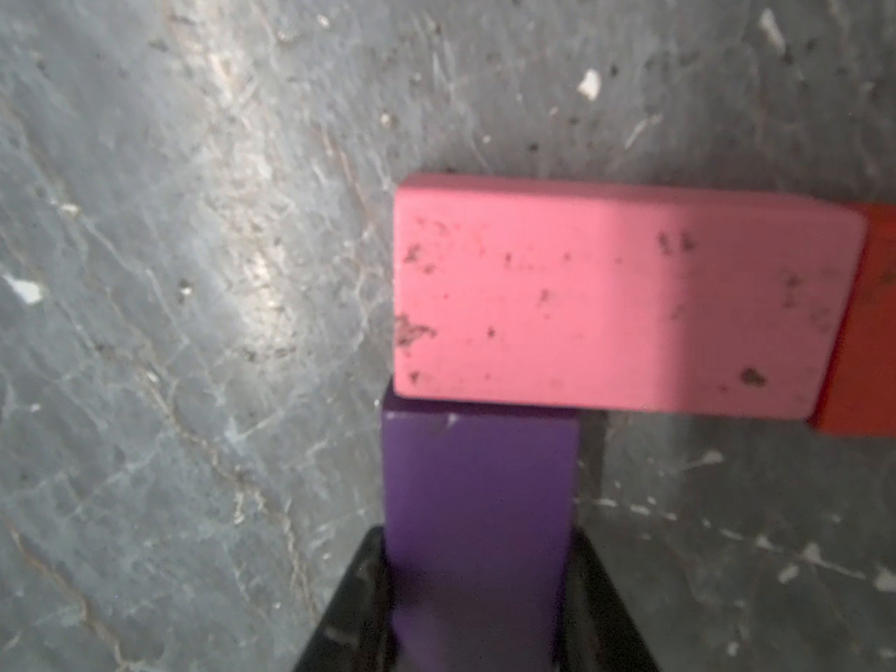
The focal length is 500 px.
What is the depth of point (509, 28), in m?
0.071
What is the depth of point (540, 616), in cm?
8.3
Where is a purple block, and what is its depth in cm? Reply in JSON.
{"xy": [478, 465], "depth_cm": 7.5}
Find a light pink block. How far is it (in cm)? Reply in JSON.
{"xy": [587, 295], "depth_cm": 6.8}
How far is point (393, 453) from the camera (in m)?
0.075
